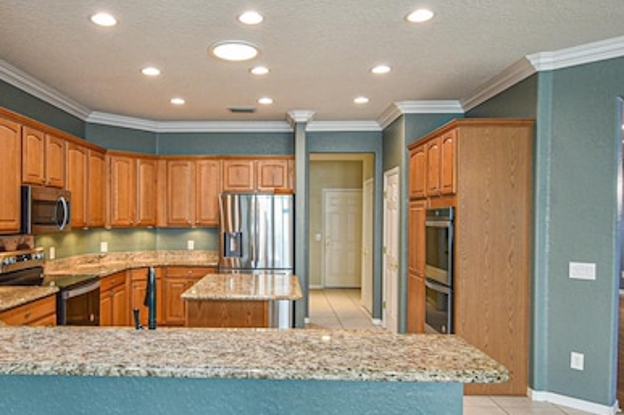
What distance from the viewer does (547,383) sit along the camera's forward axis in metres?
3.82

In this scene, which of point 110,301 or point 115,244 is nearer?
point 110,301

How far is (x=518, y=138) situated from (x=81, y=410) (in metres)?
3.70

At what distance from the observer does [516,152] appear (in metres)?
3.96

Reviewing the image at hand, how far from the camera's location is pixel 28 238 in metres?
4.06

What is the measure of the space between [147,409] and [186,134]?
16.6 feet

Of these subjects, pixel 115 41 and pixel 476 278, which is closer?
pixel 115 41

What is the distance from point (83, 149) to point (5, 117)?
1.35 meters

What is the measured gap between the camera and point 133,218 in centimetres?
557

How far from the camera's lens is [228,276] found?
4.25 metres

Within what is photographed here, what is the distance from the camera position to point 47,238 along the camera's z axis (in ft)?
14.7

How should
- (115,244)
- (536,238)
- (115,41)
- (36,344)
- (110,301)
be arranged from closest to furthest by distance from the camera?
1. (36,344)
2. (115,41)
3. (536,238)
4. (110,301)
5. (115,244)

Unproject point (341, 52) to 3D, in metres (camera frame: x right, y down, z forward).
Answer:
(0.20, -1.18, 3.62)

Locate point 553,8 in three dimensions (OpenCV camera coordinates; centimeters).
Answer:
(143, -119, 301)

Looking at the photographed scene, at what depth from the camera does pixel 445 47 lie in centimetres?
360

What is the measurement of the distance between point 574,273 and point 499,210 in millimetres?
708

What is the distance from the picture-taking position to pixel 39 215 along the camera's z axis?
3.64m

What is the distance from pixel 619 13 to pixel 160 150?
197 inches

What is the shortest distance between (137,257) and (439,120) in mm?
4099

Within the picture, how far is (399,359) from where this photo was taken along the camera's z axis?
1472mm

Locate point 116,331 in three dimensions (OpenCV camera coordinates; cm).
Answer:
(-77, 49, 170)

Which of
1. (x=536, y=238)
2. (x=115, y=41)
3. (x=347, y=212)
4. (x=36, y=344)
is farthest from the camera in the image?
(x=347, y=212)

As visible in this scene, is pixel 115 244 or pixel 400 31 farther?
pixel 115 244
